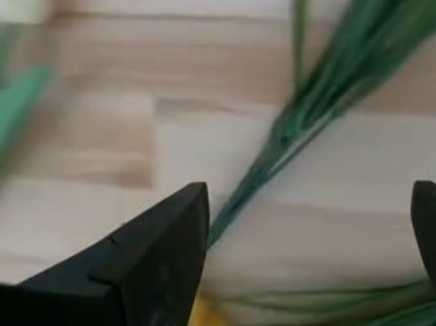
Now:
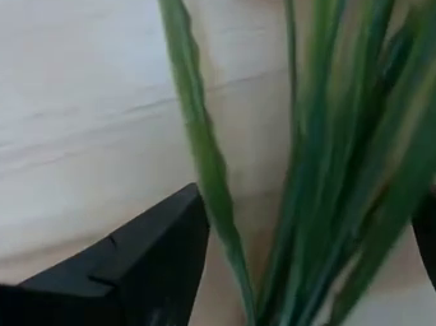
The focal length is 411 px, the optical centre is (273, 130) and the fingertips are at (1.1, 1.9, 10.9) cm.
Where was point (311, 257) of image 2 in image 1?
[342, 61]
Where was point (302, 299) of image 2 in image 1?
[327, 87]
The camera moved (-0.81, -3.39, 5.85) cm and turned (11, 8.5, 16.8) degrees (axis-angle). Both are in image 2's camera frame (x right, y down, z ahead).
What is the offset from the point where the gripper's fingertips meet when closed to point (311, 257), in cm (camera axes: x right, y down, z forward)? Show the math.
In image 1: (342, 61)
Lens distortion: small
Without the rotation = (342, 61) rotated by (-11, -8.5, -16.8) degrees = (270, 132)
Disparity in y = 132 − 257 = -125 px
Pixels from centre = 132 − 130 = 2 px
Depth = (focal length × move down − pixels from centre × move ahead) ÷ disparity = (411 × (-3.39) − 2 × 5.85) ÷ (-125) = (-1393.29 − 11.7) ÷ (-125) = -1404.99 ÷ (-125) = 11.2 cm
Right of the camera = (x − centre x) × depth ÷ focal length = (311 − 273) × 11.2 ÷ 411 = 1.0 cm
Down from the camera = (y − centre y) × depth ÷ focal length = (257 − 130) × 11.2 ÷ 411 = 3.5 cm
Offset = (right, down, depth) − fingertips = (1.0, 3.5, 11.2) − (1.1, 1.9, 10.9) = (-0.1, 1.6, 0.3) cm
Is that point where the fingertips would close? maybe
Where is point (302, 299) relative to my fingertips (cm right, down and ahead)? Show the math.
In image 1: (327, 87)
Lens distortion: small
Without the rotation = (327, 87) rotated by (-11, -8.5, -16.8) degrees = (263, 160)
Disparity in y = 160 − 299 = -139 px
Pixels from centre = 160 − 130 = 30 px
Depth = (focal length × move down − pixels from centre × move ahead) ÷ disparity = (411 × (-3.39) − 30 × 5.85) ÷ (-139) = (-1393.29 − 175.5) ÷ (-139) = -1568.79 ÷ (-139) = 11.3 cm
Right of the camera = (x − centre x) × depth ÷ focal length = (302 − 273) × 11.3 ÷ 411 = 0.8 cm
Down from the camera = (y − centre y) × depth ÷ focal length = (299 − 130) × 11.3 ÷ 411 = 4.6 cm
Offset = (right, down, depth) − fingertips = (0.8, 4.6, 11.3) − (1.1, 1.9, 10.9) = (-0.3, 2.7, 0.4) cm
Is that point where the fingertips would close? no
